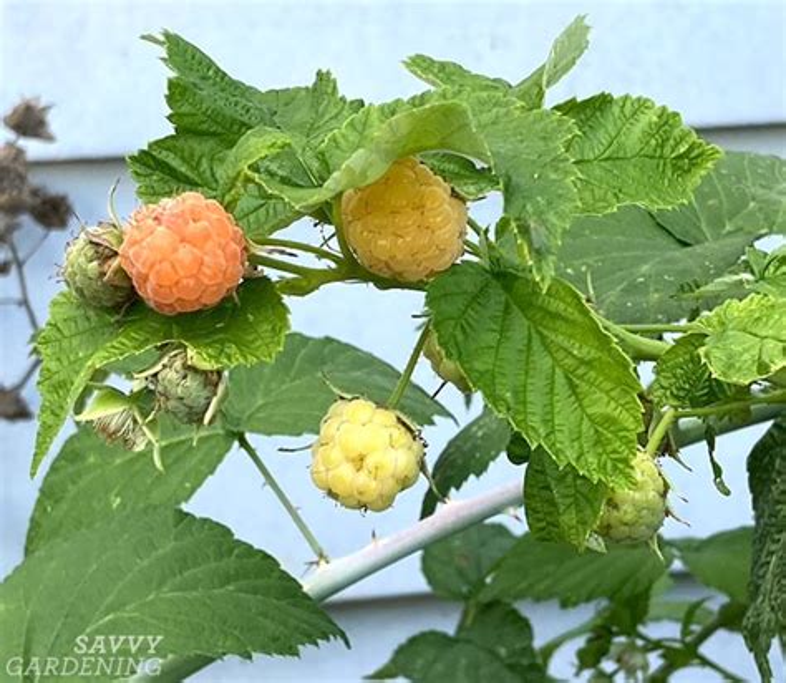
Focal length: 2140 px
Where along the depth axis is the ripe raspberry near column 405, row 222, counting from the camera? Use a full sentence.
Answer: Relative to the camera, the ripe raspberry near column 405, row 222 sits at a depth of 33.6 centimetres.
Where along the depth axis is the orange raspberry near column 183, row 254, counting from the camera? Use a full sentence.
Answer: Relative to the camera, the orange raspberry near column 183, row 254 sits at a depth of 33.0 centimetres.
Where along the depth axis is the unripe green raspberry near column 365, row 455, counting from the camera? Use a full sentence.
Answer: Relative to the camera, the unripe green raspberry near column 365, row 455 sits at a depth of 35.1 centimetres.
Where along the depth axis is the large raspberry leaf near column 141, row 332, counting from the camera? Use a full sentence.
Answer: Relative to the camera, the large raspberry leaf near column 141, row 332 sits at a depth of 34.5 centimetres.
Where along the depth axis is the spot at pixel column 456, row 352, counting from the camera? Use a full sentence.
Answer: Relative to the camera, the spot at pixel column 456, row 352 sits at a depth of 35.4 centimetres.
